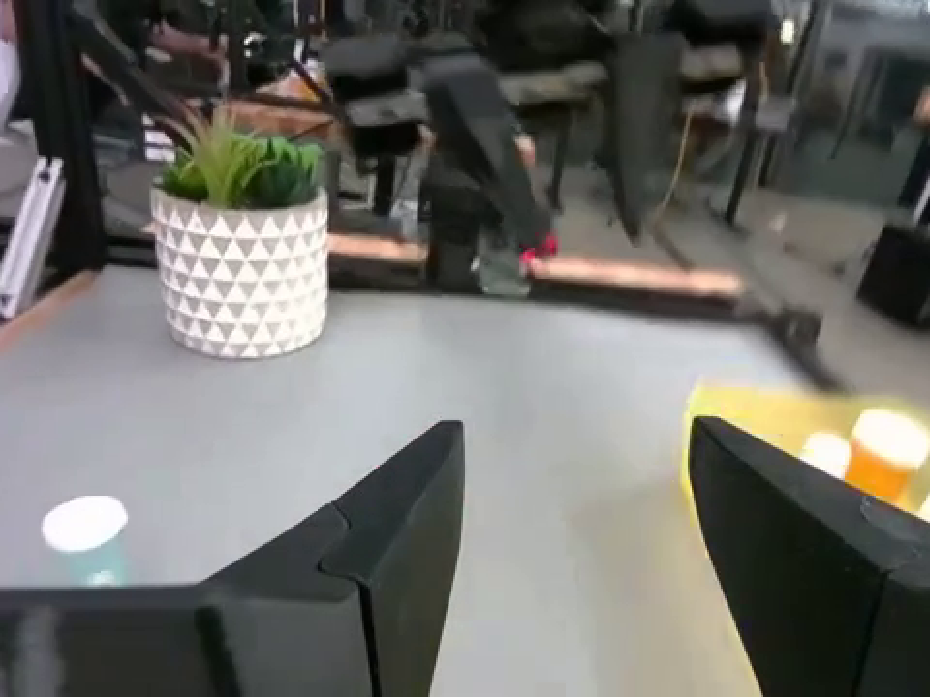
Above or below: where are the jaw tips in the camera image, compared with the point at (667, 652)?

above

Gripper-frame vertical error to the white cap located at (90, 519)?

down: 106 mm

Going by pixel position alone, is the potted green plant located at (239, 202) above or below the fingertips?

above

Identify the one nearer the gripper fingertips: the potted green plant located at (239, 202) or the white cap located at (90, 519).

the white cap

